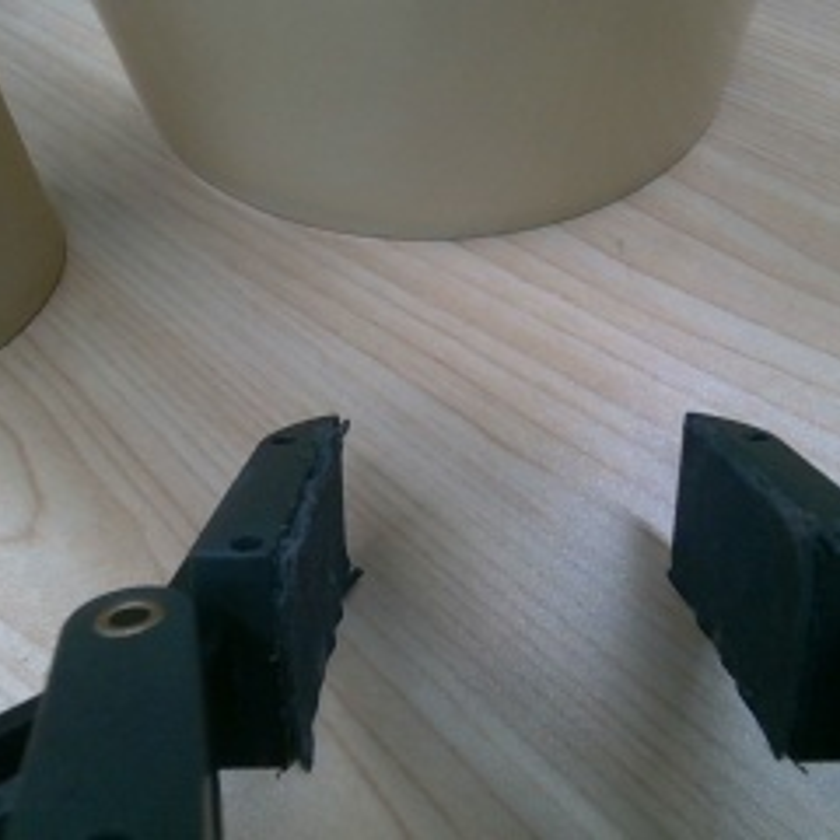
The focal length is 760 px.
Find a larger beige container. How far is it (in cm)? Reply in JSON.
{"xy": [425, 117], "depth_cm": 12.2}
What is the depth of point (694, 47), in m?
0.131
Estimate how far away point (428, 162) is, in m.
0.129
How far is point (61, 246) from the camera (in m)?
0.139
